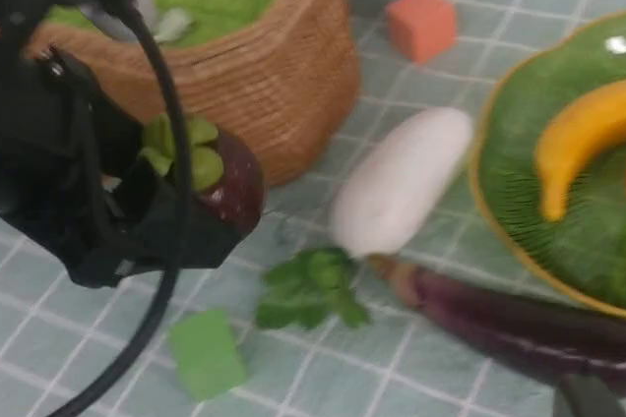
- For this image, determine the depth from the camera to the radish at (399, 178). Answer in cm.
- Close to 53.9 cm.
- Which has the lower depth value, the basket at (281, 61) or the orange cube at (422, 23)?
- That would be the basket.
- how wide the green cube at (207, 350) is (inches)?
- About 1.4 in across.
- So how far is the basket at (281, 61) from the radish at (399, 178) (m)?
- 0.101 m or so.
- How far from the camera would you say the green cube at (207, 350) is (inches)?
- Looks like 19.9 in.
